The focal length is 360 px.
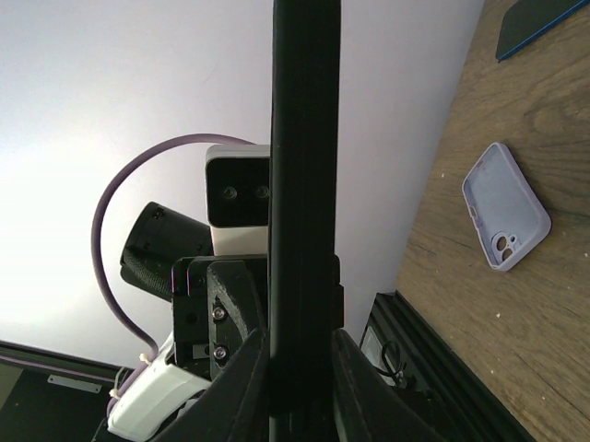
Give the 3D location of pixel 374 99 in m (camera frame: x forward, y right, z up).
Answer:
(0.651, 0.148, 0.220)

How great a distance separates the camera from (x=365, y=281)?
715 mm

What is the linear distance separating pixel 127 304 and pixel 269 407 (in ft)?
2.356

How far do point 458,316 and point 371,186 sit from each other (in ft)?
1.022

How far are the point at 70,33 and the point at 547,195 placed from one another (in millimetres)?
727

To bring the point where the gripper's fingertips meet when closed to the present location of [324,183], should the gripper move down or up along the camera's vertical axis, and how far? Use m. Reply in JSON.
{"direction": "up", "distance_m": 0.042}

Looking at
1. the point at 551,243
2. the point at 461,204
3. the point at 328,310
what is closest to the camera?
the point at 328,310

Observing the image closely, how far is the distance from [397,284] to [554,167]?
1.110 feet

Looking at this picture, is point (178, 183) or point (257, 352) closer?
point (257, 352)

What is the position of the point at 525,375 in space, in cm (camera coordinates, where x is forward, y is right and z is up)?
(31.0, 20.3, -13.5)

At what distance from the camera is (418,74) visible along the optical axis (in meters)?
0.645

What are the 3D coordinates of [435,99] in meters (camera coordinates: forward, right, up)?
(0.653, 0.260, 0.221)

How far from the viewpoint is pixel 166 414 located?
40.8 centimetres

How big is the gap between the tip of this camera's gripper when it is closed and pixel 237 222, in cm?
12.1

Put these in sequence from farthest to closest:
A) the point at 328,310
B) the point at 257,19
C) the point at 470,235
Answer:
the point at 257,19, the point at 470,235, the point at 328,310

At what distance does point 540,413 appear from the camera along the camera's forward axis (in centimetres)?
28.7

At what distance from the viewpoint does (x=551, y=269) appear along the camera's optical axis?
311 mm

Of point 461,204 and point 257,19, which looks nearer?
point 461,204

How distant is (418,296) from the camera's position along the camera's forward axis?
541 mm

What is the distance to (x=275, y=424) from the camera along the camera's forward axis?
0.076m

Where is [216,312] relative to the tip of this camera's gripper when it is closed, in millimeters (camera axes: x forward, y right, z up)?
(99, -43, -15)

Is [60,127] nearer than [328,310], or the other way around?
[328,310]

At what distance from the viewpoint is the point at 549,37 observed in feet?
1.283

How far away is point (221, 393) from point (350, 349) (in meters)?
0.030

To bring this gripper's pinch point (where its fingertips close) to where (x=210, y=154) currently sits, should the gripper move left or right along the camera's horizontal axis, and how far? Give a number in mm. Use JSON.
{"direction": "left", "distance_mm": 46}

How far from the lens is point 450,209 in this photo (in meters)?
0.511

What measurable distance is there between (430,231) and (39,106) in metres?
0.690
